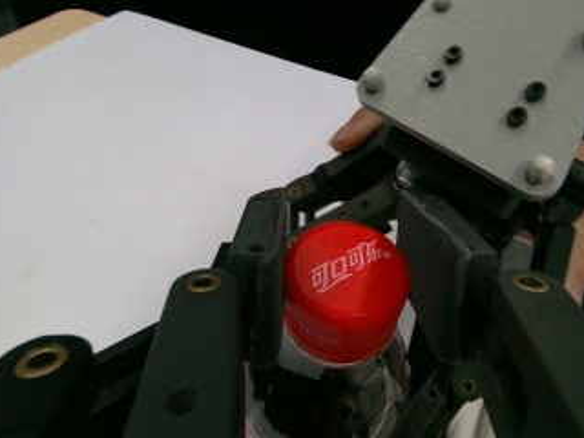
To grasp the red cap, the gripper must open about 28 millimeters.
